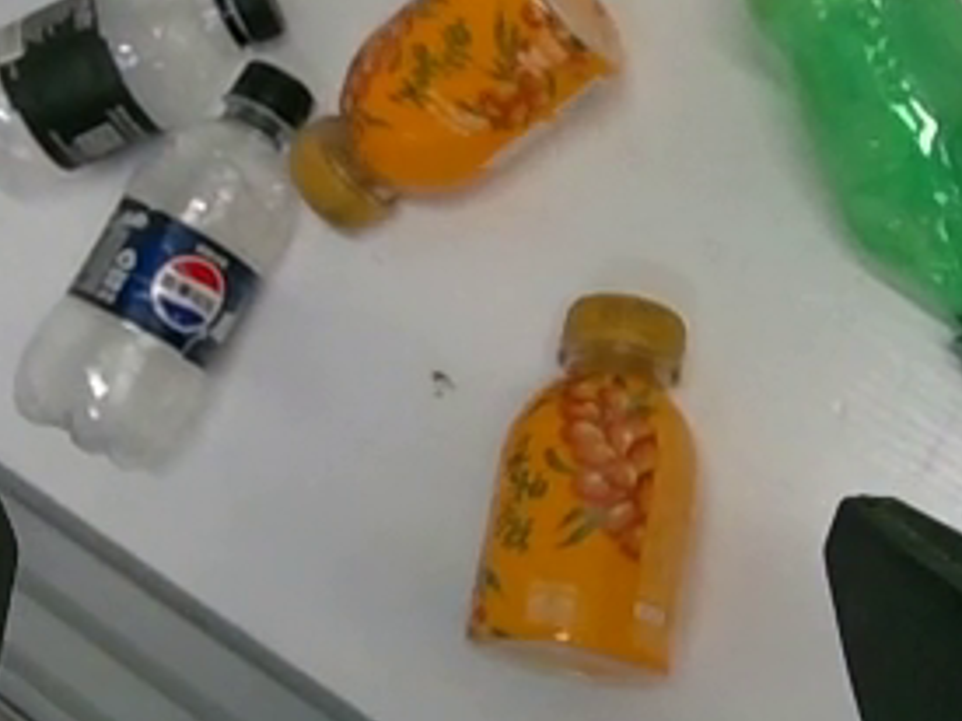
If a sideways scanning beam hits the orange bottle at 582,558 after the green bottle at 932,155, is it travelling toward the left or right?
left
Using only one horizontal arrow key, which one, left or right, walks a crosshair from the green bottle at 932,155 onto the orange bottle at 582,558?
left
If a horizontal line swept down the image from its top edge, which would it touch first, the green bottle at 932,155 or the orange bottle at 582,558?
the green bottle
